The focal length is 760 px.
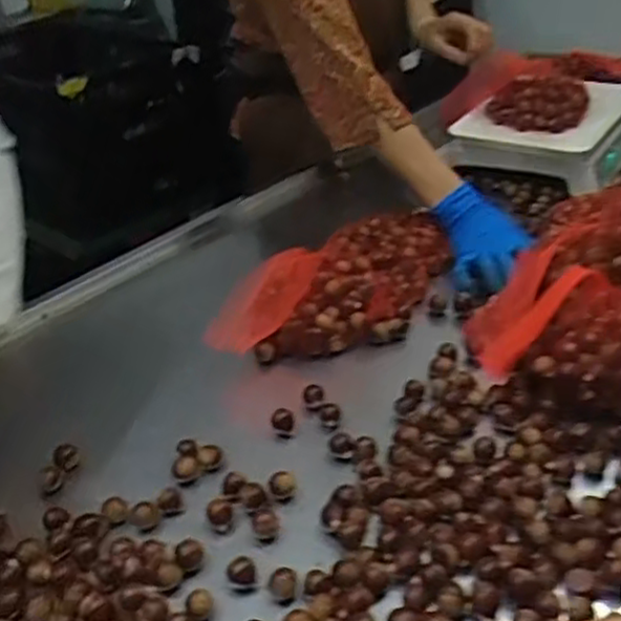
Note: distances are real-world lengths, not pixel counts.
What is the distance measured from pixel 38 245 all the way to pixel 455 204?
110.2 cm

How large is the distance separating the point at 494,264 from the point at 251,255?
1.450ft

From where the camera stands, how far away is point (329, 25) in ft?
2.925

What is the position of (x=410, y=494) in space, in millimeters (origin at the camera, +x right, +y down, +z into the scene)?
(85, 155, 646)

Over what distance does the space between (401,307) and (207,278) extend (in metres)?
0.354

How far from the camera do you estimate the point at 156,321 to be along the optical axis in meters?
1.109

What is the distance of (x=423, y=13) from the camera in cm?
123.6

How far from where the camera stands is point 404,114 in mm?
957

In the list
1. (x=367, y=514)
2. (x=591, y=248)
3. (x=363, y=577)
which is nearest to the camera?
(x=363, y=577)

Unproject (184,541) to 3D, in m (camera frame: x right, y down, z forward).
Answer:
(-0.101, 0.184, 0.618)

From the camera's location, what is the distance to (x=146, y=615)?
0.568 metres

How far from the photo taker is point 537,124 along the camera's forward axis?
1.162m

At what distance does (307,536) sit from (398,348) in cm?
27.9

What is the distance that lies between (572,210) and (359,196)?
1.171 ft

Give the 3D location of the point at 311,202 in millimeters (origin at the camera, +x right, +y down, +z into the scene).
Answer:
(1, -172, 1219)

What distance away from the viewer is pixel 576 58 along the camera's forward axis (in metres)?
1.456

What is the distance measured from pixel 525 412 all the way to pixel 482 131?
516mm

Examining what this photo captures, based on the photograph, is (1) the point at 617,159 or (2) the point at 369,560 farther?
(1) the point at 617,159

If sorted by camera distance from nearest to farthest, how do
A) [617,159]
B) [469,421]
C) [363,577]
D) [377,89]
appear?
[363,577] → [469,421] → [377,89] → [617,159]

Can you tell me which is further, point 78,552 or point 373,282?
point 373,282

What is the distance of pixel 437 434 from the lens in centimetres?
70.9

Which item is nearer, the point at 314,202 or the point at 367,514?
the point at 367,514

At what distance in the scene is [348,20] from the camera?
96.0 cm
